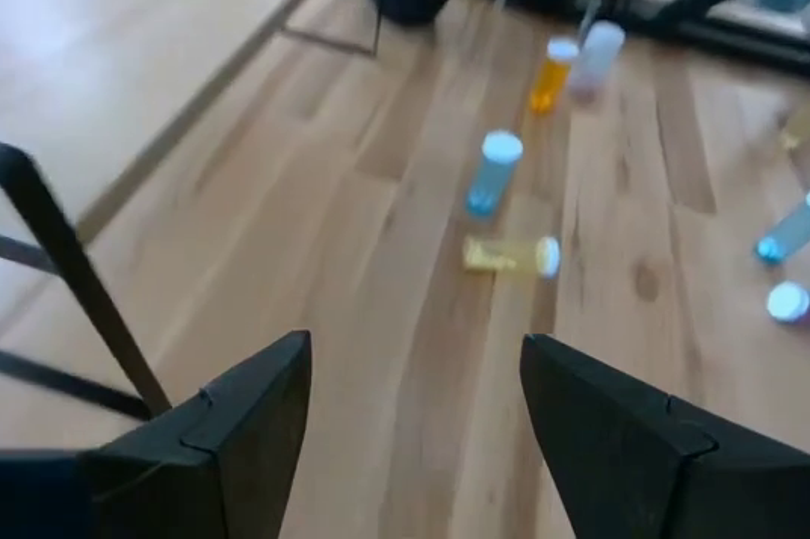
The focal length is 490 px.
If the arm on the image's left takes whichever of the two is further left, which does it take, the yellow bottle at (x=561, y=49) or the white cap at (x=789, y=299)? The yellow bottle.
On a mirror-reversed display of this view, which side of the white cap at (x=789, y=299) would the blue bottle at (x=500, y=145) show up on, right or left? Right.
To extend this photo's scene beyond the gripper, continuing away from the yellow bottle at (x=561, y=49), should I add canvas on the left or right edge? Left.
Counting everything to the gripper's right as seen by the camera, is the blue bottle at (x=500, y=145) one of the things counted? Yes.
